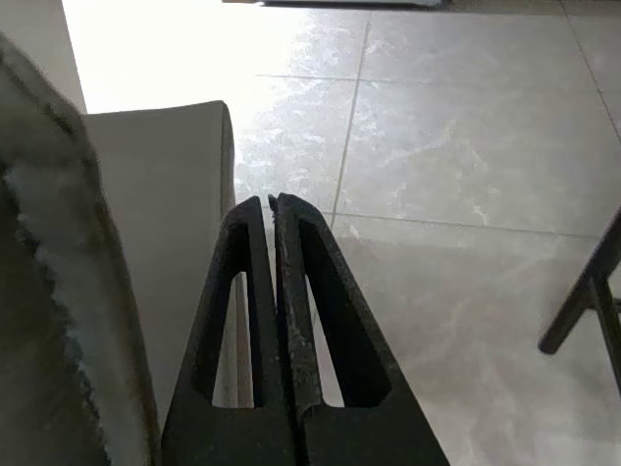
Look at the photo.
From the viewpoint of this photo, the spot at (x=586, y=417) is 0.978 metres away.
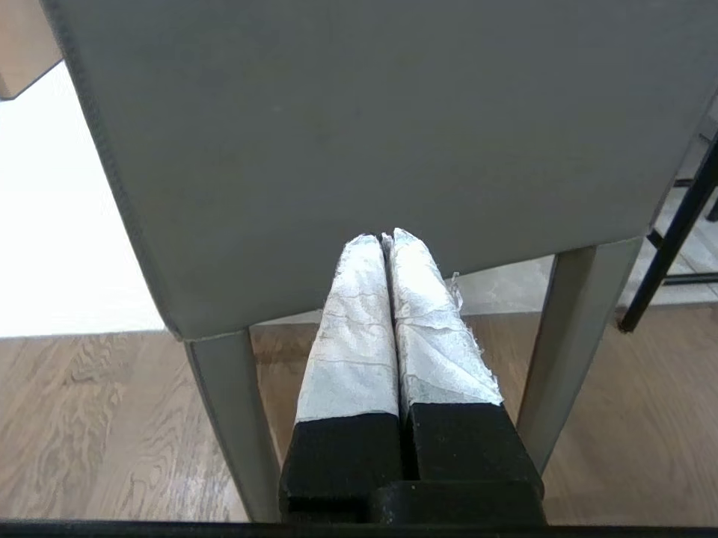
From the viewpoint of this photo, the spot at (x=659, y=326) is 1.053 metres away.
